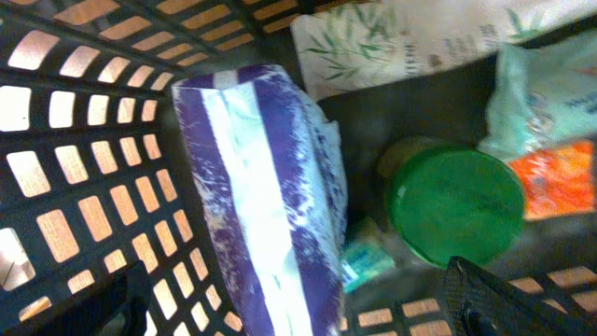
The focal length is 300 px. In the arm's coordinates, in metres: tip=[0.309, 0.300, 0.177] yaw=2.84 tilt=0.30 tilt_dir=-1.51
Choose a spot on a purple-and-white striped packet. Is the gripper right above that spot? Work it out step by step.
Purple-and-white striped packet: pixel (266, 205)
Spot straight below the gripper: (306, 228)
Gap right in the picture ≈ -0.018 m
Gap up in the picture ≈ 0.011 m
Picture right, in the arm's axes = (cos(yaw), sin(yaw)) = (cos(2.84), sin(2.84)) = (-0.955, 0.297)
Picture up, in the arm's axes = (-sin(yaw), cos(yaw)) = (-0.297, -0.955)
Move = gap right × picture right + gap up × picture up = -0.018 × (-0.955, 0.297) + 0.011 × (-0.297, -0.955) = (0.014, -0.016) m
Target = tip + move = (0.309, 0.300) + (0.014, -0.016) = (0.323, 0.284) m
Distance to move = √(0.014² + (-0.016)²) = 0.021 m
Lined up (within 0.02 m)? 0.021 ≥ 0.02, so no
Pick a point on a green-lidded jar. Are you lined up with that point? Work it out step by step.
Green-lidded jar: pixel (456, 207)
Spot straight below the gripper: (306, 228)
Gap right in the picture ≈ 0.077 m
Gap up in the picture ≈ 0.003 m
Picture right, in the arm's axes = (cos(yaw), sin(yaw)) = (cos(2.84), sin(2.84)) = (-0.955, 0.297)
Picture up, in the arm's axes = (-sin(yaw), cos(yaw)) = (-0.297, -0.955)
Move = gap right × picture right + gap up × picture up = 0.077 × (-0.955, 0.297) + 0.003 × (-0.297, -0.955) = (-0.074, 0.020) m
Target = tip + move = (0.309, 0.300) + (-0.074, 0.020) = (0.235, 0.320) m
Distance to move = √((-0.074)² + 0.020²) = 0.077 m
Lined up (within 0.02 m)? 0.077 ≥ 0.02, so no
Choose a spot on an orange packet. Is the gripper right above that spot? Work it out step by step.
Orange packet: pixel (559, 178)
Spot straight below the gripper: (306, 228)
Gap right in the picture ≈ 0.164 m
Gap up in the picture ≈ 0.010 m
Picture right, in the arm's axes = (cos(yaw), sin(yaw)) = (cos(2.84), sin(2.84)) = (-0.955, 0.297)
Picture up, in the arm's axes = (-sin(yaw), cos(yaw)) = (-0.297, -0.955)
Move = gap right × picture right + gap up × picture up = 0.164 × (-0.955, 0.297) + 0.010 × (-0.297, -0.955) = (-0.160, 0.039) m
Target = tip + move = (0.309, 0.300) + (-0.160, 0.039) = (0.149, 0.339) m
Distance to move = √((-0.160)² + 0.039²) = 0.165 m
Lined up (within 0.02 m)? 0.165 ≥ 0.02, so no
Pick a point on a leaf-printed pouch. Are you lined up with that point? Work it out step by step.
Leaf-printed pouch: pixel (410, 42)
Spot straight below the gripper: (306, 228)
Gap right in the picture ≈ 0.056 m
Gap up in the picture ≈ 0.094 m
Picture right, in the arm's axes = (cos(yaw), sin(yaw)) = (cos(2.84), sin(2.84)) = (-0.955, 0.297)
Picture up, in the arm's axes = (-sin(yaw), cos(yaw)) = (-0.297, -0.955)
Move = gap right × picture right + gap up × picture up = 0.056 × (-0.955, 0.297) + 0.094 × (-0.297, -0.955) = (-0.081, -0.073) m
Target = tip + move = (0.309, 0.300) + (-0.081, -0.073) = (0.228, 0.227) m
Distance to move = √((-0.081)² + (-0.073)²) = 0.109 m
Lined up (within 0.02 m)? 0.109 ≥ 0.02, so no
